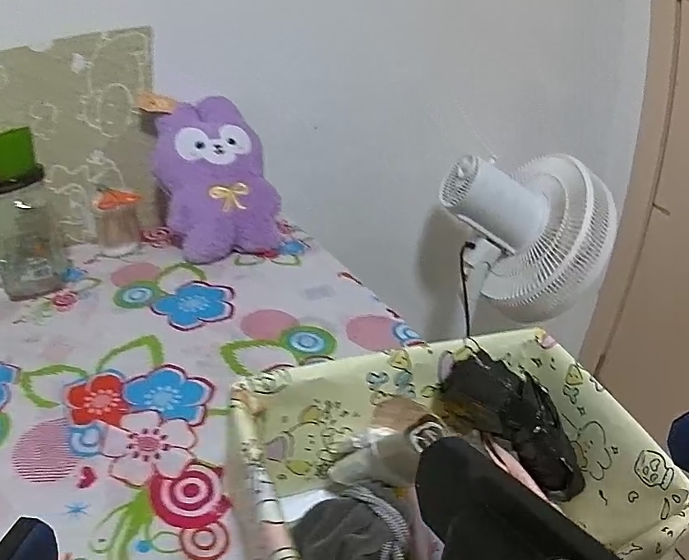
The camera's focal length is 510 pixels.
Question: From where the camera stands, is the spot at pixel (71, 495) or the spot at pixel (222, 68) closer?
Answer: The spot at pixel (71, 495)

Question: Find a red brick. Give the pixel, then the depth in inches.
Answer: Not visible

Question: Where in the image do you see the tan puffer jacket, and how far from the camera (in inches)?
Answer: No tan puffer jacket in this image

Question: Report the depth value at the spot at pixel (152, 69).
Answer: 22.9 inches

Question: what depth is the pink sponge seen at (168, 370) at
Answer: No pink sponge visible

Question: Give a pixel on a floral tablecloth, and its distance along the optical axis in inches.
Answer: (127, 379), 14.6 inches

